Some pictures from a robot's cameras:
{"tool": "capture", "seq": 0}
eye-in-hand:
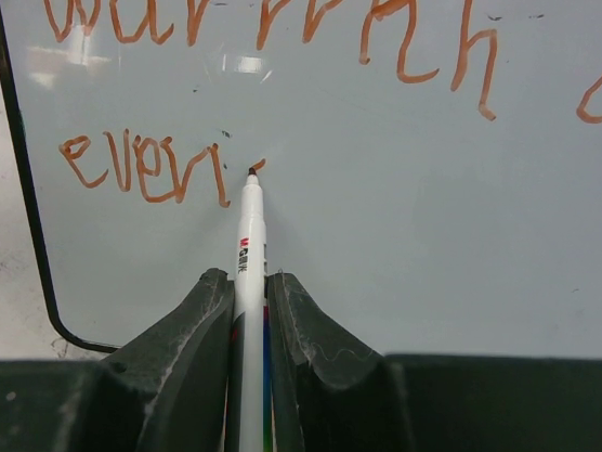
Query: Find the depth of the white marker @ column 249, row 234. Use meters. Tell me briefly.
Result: Its depth is about 0.155m.
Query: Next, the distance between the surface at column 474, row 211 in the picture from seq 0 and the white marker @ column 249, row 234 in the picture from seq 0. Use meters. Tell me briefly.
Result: About 0.092m apart.
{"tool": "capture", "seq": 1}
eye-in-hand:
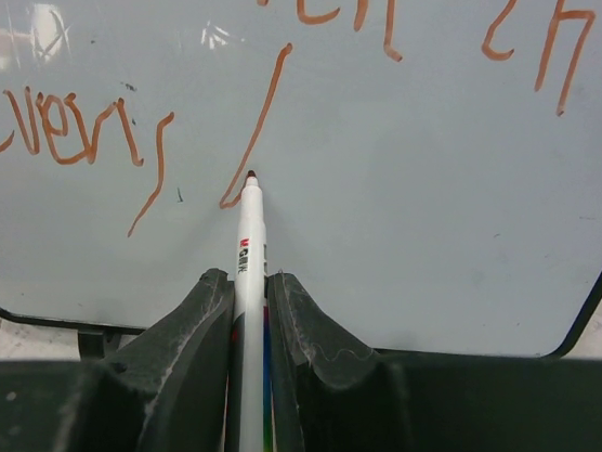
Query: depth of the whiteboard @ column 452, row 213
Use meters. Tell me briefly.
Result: The camera is 0.195m from the whiteboard @ column 452, row 213.
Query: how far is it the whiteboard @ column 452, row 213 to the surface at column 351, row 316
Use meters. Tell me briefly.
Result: Estimated: 0.070m.
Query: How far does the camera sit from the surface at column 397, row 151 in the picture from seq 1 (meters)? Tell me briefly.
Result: 0.180m.
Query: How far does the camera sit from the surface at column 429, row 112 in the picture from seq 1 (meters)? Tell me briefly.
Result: 0.172m from the camera.
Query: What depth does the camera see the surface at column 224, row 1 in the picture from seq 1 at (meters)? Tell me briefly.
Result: I'd estimate 0.154m.
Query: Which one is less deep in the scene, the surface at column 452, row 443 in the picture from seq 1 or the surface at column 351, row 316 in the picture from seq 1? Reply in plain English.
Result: The surface at column 452, row 443 in the picture from seq 1, by the look of it.
